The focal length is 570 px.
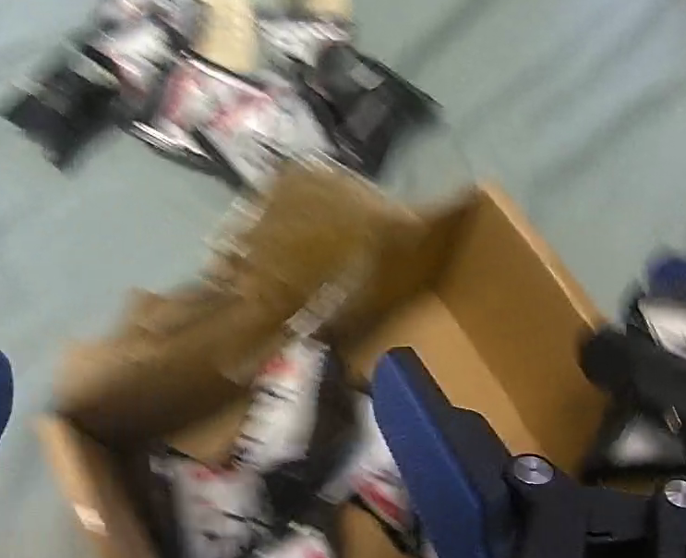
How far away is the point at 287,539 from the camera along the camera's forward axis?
0.184 meters

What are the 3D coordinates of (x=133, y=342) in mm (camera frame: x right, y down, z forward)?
(-61, 20, 160)

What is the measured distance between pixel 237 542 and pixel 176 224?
0.153 meters

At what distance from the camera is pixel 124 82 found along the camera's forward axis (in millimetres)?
280

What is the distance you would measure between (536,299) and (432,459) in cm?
12.5

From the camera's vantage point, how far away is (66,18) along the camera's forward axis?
0.330 meters

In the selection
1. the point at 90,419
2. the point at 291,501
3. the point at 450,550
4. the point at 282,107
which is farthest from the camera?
the point at 282,107

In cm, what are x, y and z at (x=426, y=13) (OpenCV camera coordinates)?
(6.3, -17.2, 35.0)

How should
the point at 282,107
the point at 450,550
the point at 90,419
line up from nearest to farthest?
the point at 450,550, the point at 90,419, the point at 282,107

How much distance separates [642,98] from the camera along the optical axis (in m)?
0.332

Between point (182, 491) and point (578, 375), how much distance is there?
14.7cm

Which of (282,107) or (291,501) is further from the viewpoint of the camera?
(282,107)

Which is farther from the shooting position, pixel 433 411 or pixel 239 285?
pixel 239 285

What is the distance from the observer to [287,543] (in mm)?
182

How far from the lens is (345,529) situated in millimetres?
203

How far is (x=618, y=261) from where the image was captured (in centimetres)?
27.9

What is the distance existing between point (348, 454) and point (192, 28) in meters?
0.267

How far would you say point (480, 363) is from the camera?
0.826ft

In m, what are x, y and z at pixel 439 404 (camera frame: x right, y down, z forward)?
(0.019, 0.023, 0.104)

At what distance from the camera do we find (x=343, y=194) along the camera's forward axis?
0.595 ft

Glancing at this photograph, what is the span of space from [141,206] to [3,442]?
134mm

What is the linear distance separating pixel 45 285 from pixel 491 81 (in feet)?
0.905
